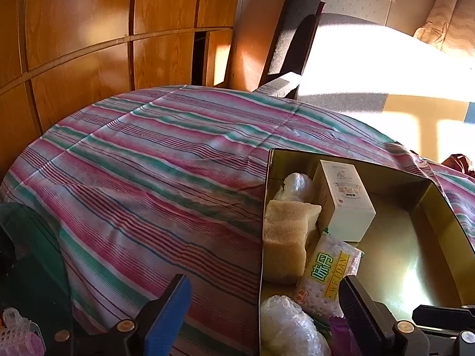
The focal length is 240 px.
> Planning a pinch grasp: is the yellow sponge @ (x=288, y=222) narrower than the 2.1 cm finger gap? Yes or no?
No.
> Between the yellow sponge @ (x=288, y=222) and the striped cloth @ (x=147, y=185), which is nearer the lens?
yellow sponge
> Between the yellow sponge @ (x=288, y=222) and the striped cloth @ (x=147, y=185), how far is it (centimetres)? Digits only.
20.7
